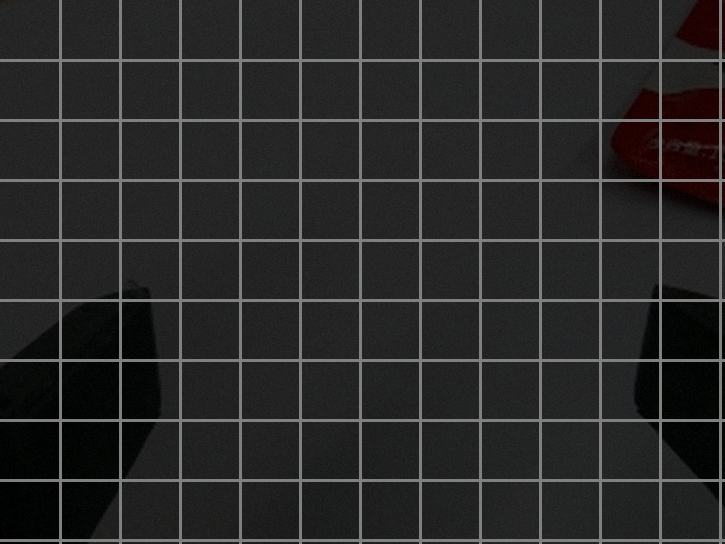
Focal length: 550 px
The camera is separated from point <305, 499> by fifteen centimetres.
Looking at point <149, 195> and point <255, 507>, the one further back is point <149, 195>.
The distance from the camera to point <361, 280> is nineteen centimetres.
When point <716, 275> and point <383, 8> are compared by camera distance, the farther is point <383, 8>.
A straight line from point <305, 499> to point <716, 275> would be sixteen centimetres long.
